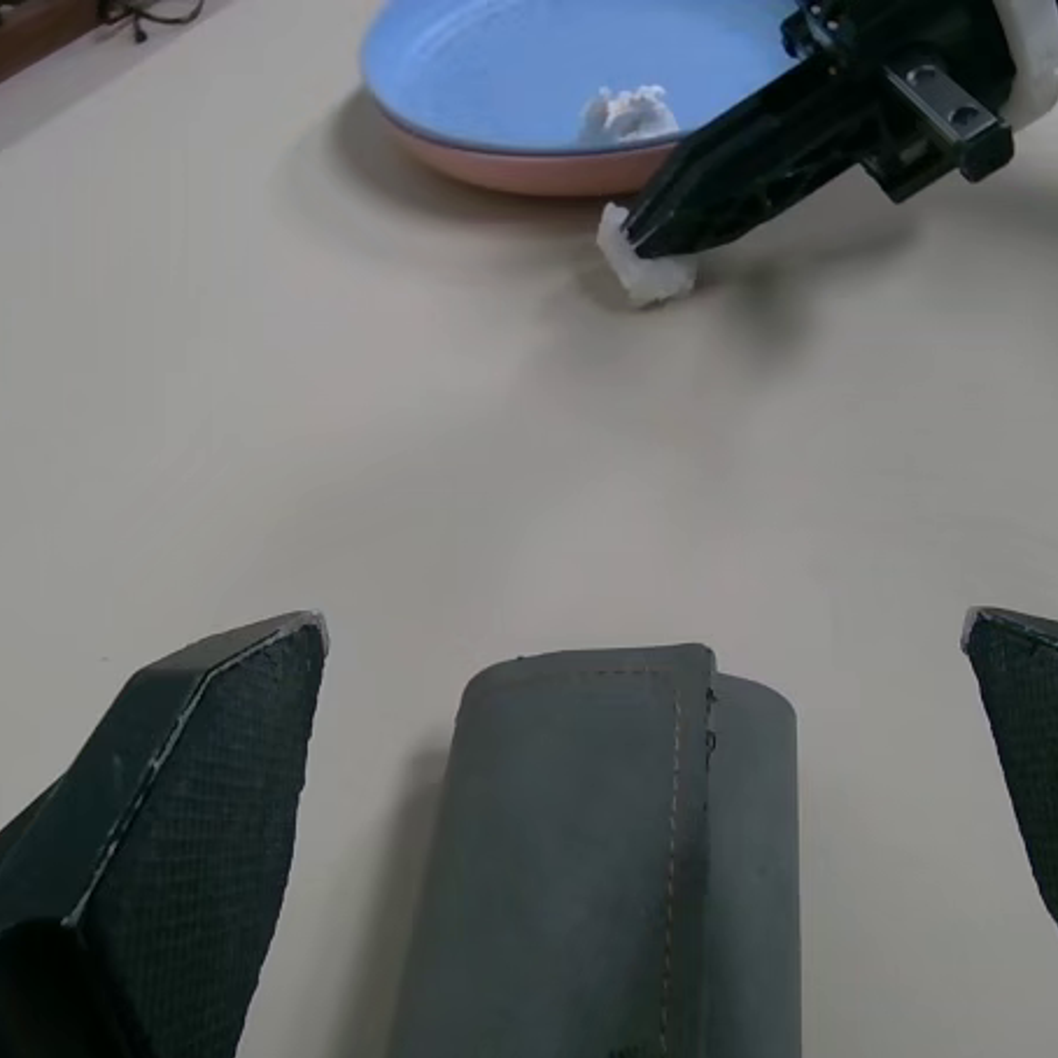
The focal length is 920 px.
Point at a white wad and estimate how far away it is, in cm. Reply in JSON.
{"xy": [649, 266], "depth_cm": 27.4}
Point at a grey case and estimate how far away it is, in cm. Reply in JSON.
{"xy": [609, 886], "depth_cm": 13.6}
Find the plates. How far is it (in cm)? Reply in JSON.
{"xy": [518, 96], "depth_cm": 36.6}
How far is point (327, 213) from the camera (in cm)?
34.1
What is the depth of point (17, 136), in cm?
43.3
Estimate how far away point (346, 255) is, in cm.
32.0
